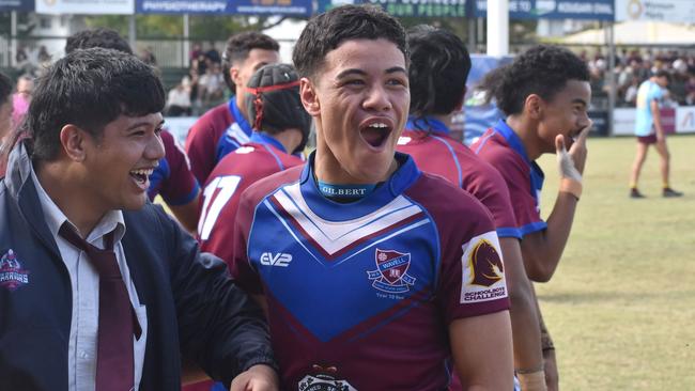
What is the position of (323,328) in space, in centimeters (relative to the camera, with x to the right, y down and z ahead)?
(-6, 34, 288)

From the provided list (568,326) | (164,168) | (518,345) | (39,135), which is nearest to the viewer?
(39,135)

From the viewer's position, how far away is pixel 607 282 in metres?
10.4

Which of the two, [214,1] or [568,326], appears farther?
[214,1]

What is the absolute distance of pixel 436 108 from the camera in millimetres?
4102

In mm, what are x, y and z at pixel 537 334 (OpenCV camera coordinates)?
(686, 505, 4020)

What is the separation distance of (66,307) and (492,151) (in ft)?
7.47

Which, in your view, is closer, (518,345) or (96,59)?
(96,59)

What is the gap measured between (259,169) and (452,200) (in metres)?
1.74

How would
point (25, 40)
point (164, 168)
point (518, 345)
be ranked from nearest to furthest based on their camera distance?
point (518, 345) < point (164, 168) < point (25, 40)

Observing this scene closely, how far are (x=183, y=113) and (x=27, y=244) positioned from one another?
94.2 ft

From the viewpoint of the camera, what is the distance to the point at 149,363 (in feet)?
9.54

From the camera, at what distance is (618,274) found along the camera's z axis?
10812 millimetres

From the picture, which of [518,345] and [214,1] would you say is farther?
[214,1]

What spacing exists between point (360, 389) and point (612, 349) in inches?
208

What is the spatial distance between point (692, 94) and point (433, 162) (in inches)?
1487

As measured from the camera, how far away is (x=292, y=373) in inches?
116

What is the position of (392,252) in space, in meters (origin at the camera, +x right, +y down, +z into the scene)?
(0.12, 0.15, 2.83)

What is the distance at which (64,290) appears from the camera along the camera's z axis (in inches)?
106

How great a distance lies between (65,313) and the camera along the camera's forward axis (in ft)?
8.84

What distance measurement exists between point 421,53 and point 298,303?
1512 millimetres

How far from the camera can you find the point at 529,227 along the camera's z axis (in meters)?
4.37

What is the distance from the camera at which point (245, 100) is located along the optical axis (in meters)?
6.40
